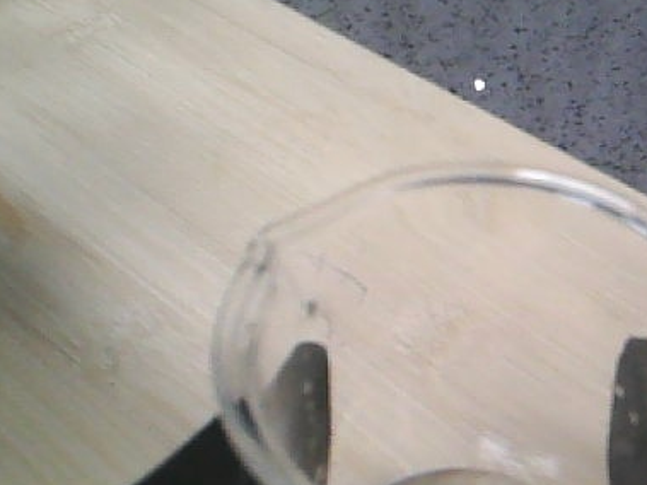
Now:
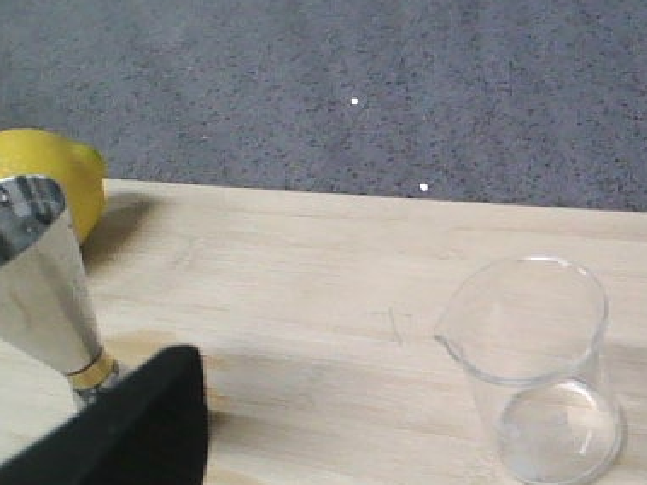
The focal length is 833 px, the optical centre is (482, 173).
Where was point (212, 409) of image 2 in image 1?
out of view
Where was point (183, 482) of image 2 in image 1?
on the gripper
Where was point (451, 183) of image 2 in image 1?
[521, 97]
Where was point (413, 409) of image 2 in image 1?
hidden
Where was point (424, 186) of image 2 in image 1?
[479, 85]
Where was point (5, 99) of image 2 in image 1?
out of view
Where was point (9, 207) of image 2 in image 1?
out of view
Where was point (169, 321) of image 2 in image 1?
out of view
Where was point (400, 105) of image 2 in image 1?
out of view
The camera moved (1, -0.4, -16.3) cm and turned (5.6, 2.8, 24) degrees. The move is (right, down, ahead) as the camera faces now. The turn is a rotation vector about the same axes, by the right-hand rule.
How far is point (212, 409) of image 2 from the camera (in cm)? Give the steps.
Match in image 1: out of view, so can't triangulate
Estimated depth: about 33.0 cm
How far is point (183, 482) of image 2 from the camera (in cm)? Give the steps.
Match in image 1: it moves with the camera, so can't triangulate
Estimated depth: about 10.7 cm
